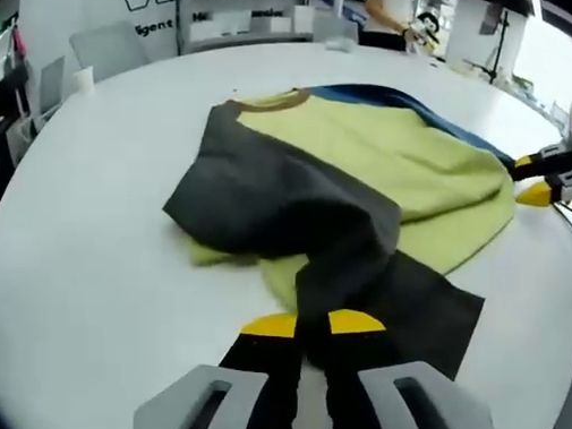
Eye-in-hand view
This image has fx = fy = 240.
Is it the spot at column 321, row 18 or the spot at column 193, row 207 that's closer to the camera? The spot at column 193, row 207.
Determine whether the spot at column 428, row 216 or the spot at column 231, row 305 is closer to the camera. The spot at column 231, row 305.
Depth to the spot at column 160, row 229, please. Approx. 165 mm.
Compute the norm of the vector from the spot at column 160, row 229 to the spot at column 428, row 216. Approx. 213 mm.
